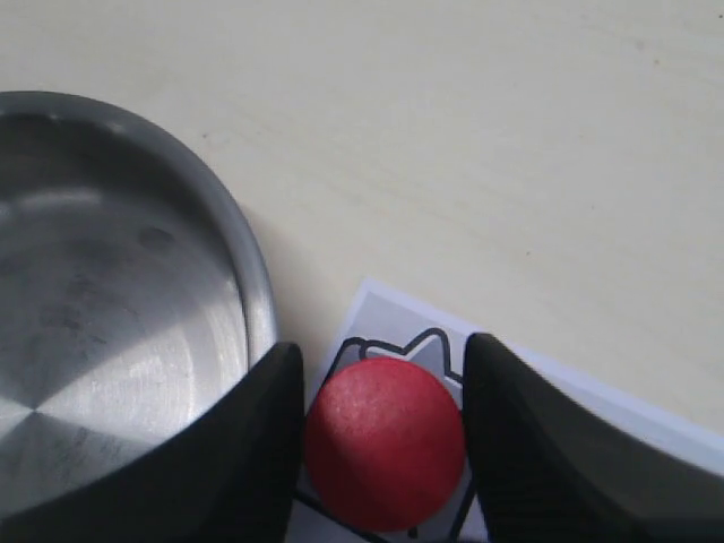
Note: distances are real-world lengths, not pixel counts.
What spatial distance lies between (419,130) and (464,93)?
2.2cm

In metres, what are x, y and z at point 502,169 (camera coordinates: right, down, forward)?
(0.049, -0.027, 0.193)

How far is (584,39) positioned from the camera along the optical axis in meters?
0.21

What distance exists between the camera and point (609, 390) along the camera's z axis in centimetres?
16.4

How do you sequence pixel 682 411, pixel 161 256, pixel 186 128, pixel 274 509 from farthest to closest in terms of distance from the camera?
pixel 186 128
pixel 161 256
pixel 682 411
pixel 274 509

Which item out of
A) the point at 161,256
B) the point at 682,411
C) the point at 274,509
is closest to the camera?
the point at 274,509

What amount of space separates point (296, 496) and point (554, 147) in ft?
0.46

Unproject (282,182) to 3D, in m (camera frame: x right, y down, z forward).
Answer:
(-0.028, -0.024, 0.200)

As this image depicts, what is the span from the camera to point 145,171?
174 mm

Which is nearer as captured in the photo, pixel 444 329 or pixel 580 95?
pixel 444 329

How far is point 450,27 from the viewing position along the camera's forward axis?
0.710 ft

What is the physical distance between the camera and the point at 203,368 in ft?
0.58

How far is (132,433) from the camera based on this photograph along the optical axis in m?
0.17

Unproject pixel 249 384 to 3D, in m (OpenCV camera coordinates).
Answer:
(-0.019, 0.023, 0.095)

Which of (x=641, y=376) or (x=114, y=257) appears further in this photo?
(x=114, y=257)

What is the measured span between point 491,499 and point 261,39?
19.0 centimetres

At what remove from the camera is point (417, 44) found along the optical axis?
215 mm

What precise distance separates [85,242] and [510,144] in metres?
0.15

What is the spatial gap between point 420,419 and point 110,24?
211 millimetres

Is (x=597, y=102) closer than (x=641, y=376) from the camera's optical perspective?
No

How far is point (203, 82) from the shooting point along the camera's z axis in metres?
0.22

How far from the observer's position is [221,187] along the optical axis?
0.15 m
